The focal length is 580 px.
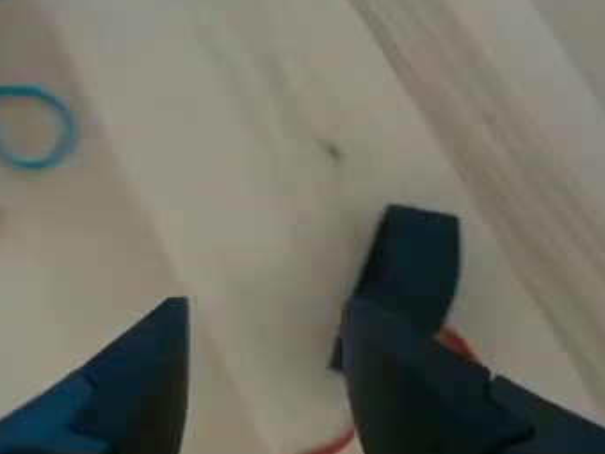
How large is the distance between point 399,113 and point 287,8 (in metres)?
0.05

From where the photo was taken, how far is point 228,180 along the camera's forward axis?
7.40 inches

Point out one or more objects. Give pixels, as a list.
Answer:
- black rubber band (410, 259)

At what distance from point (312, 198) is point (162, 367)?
114 mm

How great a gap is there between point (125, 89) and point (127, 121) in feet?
0.04

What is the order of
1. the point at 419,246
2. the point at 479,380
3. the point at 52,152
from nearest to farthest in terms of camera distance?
the point at 479,380, the point at 419,246, the point at 52,152

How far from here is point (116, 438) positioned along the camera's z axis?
0.06 m

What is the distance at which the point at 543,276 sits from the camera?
0.585ft

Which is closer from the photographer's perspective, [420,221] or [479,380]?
[479,380]

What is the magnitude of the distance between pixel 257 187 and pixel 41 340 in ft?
0.30

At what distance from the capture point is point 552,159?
180mm

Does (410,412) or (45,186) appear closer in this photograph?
(410,412)

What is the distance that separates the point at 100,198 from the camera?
0.627ft

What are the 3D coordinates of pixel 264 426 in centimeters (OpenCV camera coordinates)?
(-1.2, 6.3, 18.2)

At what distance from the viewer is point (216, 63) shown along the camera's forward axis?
19.1cm

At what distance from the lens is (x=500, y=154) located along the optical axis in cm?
18.2

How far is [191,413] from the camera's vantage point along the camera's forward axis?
18.4 cm

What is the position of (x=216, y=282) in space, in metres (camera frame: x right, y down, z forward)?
(-0.028, 0.018, 0.186)
